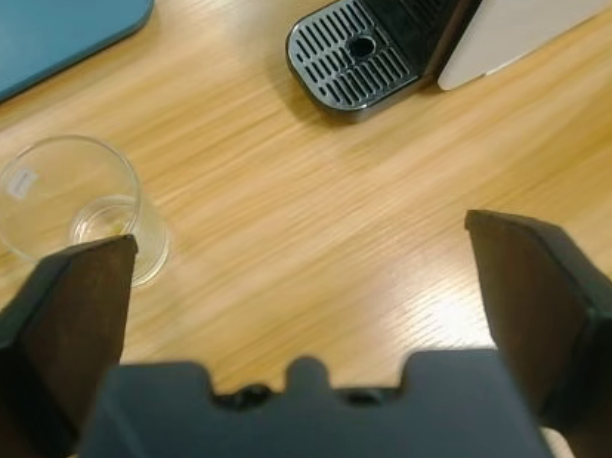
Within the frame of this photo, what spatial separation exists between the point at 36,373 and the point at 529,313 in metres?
0.096

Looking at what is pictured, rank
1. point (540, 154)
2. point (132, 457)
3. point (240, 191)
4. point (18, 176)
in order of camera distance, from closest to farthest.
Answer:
point (132, 457) → point (18, 176) → point (240, 191) → point (540, 154)

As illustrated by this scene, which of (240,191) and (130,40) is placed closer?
(240,191)

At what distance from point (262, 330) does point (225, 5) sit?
0.842 ft

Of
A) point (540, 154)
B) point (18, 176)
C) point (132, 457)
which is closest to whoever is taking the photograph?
point (132, 457)

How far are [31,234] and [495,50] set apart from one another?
1.149 feet

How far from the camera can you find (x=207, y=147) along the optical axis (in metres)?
0.326

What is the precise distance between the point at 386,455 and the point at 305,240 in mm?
269

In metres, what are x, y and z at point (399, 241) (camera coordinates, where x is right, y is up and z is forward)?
(0.067, -0.009, 0.316)

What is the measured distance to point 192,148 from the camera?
1.065 feet

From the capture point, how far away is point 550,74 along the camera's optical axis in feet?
1.203

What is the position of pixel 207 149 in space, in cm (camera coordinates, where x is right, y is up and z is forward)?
(-7.2, 5.7, 32.5)

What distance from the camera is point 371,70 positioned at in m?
0.328

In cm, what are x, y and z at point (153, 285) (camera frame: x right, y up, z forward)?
(-10.4, -3.9, 29.4)

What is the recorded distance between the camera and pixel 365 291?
304mm

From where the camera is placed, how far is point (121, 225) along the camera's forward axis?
304mm

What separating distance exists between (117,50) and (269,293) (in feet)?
0.718

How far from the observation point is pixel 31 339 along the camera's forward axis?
0.237 ft

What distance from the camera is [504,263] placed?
0.104m

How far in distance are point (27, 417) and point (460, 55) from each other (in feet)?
1.041

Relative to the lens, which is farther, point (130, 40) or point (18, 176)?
point (130, 40)

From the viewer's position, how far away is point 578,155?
34.7cm

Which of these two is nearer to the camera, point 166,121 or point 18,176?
point 18,176
